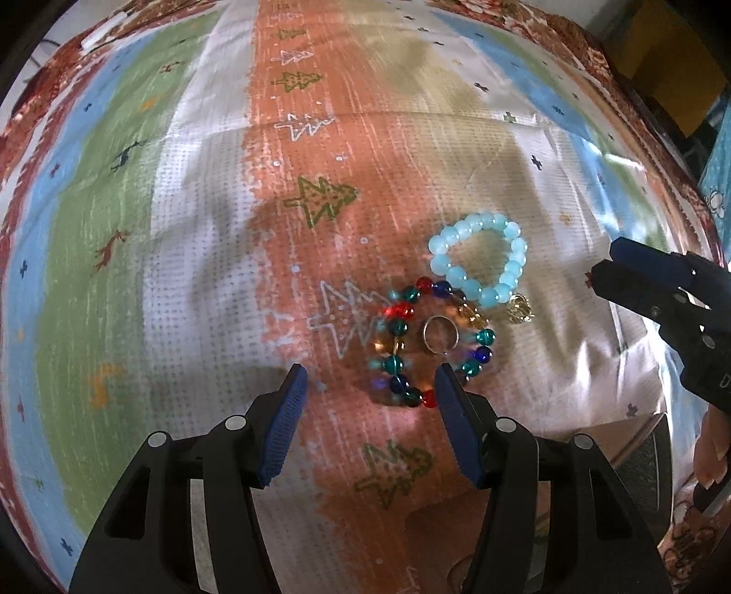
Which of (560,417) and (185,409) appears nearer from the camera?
(185,409)

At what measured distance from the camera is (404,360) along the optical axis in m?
0.135

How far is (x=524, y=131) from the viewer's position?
8.16 inches

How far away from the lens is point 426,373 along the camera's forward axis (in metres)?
0.135

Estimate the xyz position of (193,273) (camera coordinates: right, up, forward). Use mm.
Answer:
(-91, 15, 123)

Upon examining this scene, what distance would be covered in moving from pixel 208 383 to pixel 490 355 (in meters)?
0.143

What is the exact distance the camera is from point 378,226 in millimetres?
152

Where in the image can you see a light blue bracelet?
(480, 265)

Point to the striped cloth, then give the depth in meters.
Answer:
(192,229), 0.129 meters

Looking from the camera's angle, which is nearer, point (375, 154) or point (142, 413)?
point (142, 413)

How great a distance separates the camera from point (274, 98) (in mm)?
168

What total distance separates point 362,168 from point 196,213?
4.10 inches

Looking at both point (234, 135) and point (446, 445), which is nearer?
point (446, 445)

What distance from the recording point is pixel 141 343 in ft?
0.348

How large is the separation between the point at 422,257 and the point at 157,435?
147 millimetres

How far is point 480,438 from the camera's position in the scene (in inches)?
2.79

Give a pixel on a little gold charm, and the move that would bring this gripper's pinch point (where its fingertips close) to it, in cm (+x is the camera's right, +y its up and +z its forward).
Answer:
(521, 311), offset (9.2, 2.9, 2.4)

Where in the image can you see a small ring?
[440, 335]

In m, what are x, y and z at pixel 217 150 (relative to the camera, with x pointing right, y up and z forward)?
(-0.101, 0.101, 0.146)

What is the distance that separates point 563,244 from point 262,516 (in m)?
0.261

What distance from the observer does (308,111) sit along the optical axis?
0.169m
